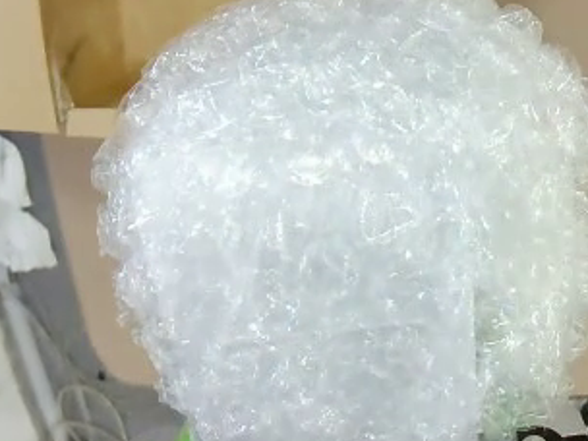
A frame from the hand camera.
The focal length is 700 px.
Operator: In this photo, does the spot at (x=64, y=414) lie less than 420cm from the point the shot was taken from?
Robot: Yes.
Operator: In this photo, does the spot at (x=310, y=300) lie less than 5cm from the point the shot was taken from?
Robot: No.
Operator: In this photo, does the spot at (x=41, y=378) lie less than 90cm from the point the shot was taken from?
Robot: No.
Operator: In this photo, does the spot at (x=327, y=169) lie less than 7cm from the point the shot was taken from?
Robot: No.
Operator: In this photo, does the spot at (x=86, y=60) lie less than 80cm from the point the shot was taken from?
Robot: Yes.
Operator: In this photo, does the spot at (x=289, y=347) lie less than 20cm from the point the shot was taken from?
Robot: Yes.
